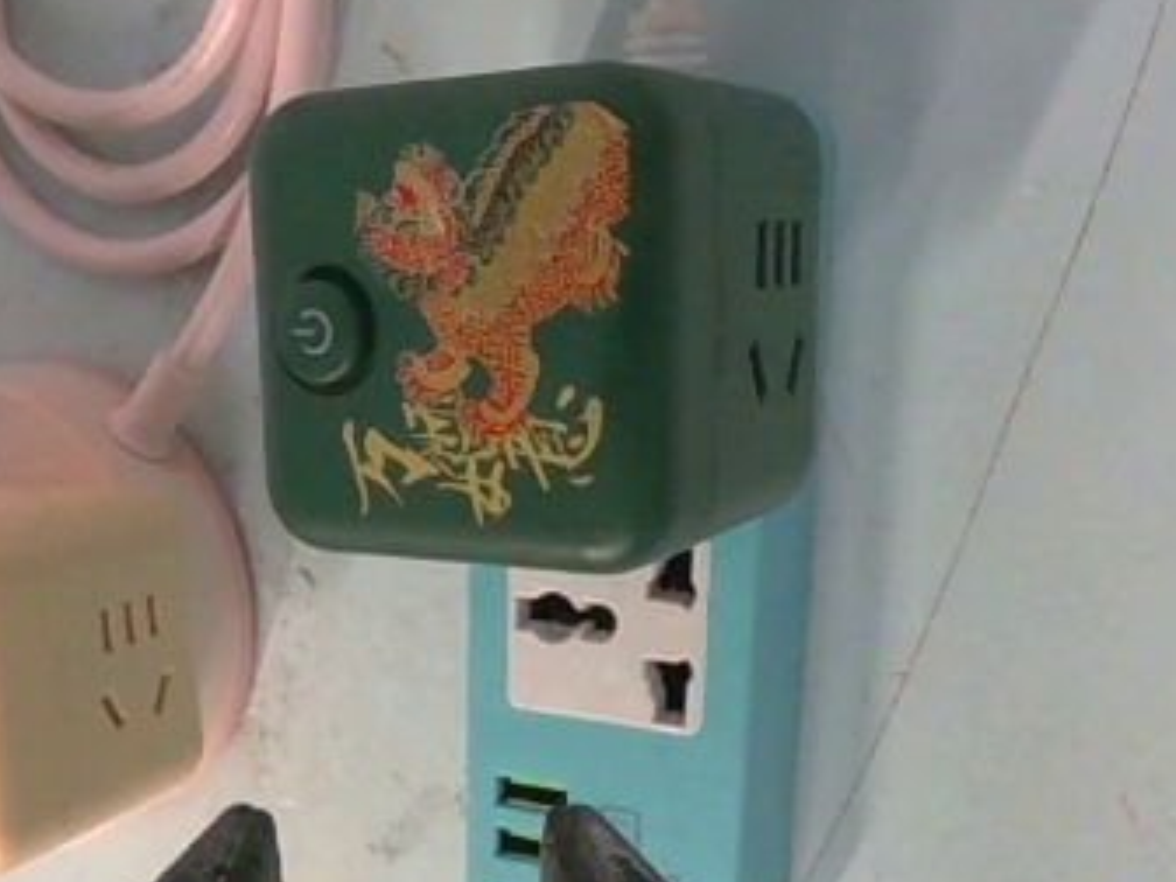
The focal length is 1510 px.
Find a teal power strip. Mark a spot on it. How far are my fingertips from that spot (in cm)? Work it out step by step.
Where the fingertips would meet: at (404, 831), depth ≈ 14.9 cm
Teal power strip: at (680, 785), depth ≈ 24.1 cm
Ahead = object depth − fingertip depth = 24.1 − 14.9 = 9.2 cm
Right of the fingertips ≈ 4.4 cm
Down from the fingertips ≈ 0.4 cm
Straight-line distance = √(ahead² + right² + down²) = √(9.2² + 4.4² + 0.4²) = 10.2 cm
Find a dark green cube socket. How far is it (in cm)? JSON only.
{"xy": [537, 229], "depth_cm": 16.6}
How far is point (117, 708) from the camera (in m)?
0.24
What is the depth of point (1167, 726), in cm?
23.2
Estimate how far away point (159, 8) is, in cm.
28.6
